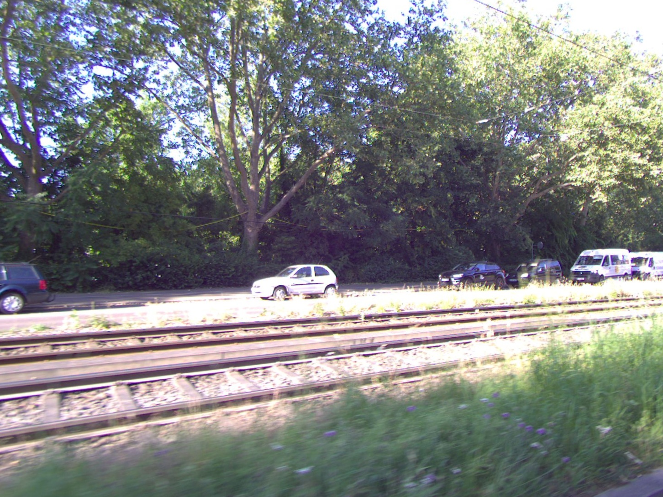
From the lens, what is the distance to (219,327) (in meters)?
8.76

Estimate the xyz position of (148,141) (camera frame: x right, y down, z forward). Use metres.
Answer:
(-8.22, -4.61, 20.01)

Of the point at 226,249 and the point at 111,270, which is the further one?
the point at 226,249

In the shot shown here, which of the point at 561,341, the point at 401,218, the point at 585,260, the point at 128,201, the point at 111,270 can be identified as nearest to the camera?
the point at 561,341

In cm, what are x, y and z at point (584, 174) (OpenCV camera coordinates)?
(1629, -458, 2942)

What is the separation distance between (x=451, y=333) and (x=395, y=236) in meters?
23.1

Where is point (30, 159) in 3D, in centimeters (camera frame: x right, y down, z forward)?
(-1255, -359, 1852)

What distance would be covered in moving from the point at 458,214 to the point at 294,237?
588 inches

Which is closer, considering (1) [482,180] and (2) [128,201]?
(2) [128,201]

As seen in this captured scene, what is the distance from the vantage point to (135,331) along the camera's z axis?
8.05 m

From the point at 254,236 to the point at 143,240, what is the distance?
6056 mm

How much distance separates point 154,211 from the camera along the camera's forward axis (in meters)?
21.7

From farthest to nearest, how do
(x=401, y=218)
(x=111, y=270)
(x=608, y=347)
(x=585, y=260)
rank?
(x=585, y=260) → (x=401, y=218) → (x=111, y=270) → (x=608, y=347)

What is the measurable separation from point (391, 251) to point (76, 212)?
18.9m

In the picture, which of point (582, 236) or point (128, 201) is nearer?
point (128, 201)

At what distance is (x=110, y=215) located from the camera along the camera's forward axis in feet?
68.3

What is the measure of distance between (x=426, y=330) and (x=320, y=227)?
61.5ft

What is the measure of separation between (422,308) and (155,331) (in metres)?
6.75

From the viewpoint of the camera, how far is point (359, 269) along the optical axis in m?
27.7

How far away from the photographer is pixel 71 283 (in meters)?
18.7

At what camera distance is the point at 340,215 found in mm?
25187

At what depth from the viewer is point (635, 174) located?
3196 cm

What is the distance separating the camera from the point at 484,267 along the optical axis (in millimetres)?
25370
